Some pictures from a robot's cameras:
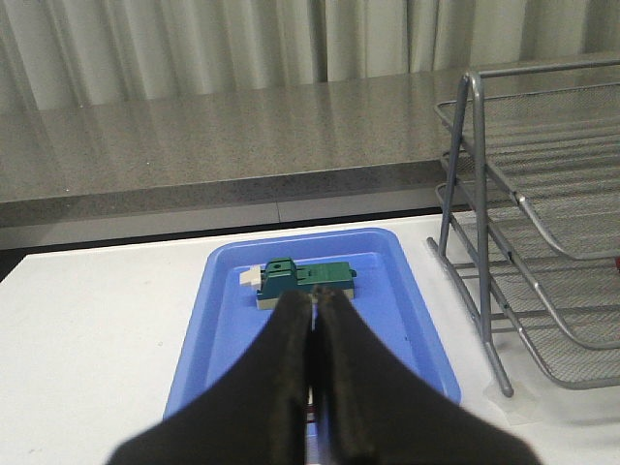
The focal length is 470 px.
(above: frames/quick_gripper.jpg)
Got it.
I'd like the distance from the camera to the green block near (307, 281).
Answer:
Relative to the camera, the green block near (307, 281) sits at a depth of 57.5 centimetres.
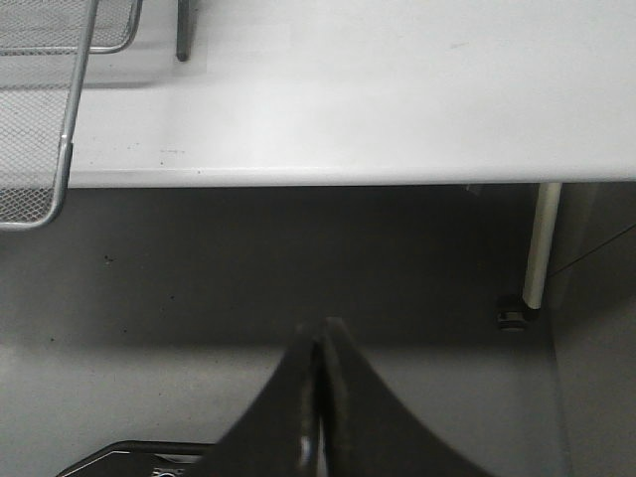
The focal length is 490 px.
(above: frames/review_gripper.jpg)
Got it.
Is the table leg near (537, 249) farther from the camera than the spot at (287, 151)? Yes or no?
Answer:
yes
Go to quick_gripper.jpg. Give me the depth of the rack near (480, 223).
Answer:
From the lens, the rack near (480, 223) is about 45.1 centimetres away.
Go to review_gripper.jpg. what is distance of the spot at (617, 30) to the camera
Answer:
The spot at (617, 30) lies at roughly 43.2 centimetres from the camera.
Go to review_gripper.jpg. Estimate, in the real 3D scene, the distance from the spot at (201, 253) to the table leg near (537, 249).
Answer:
Between the spot at (201, 253) and the table leg near (537, 249), the distance is 72.5 centimetres.
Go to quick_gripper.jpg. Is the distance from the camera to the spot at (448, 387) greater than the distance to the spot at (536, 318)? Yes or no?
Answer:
no
